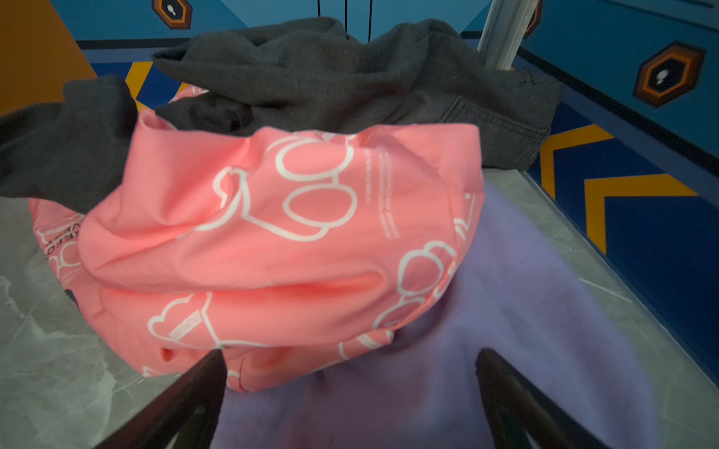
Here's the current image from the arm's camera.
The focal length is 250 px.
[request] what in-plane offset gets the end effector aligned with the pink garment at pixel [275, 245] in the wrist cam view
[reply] left: 24 millimeters, up: 41 millimeters
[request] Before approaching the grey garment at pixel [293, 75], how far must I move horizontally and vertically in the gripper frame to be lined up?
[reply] left: 32 millimeters, up: 90 millimeters
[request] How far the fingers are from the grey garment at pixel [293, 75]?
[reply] 145 millimeters
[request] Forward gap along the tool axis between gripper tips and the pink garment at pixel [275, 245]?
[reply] 11 millimeters
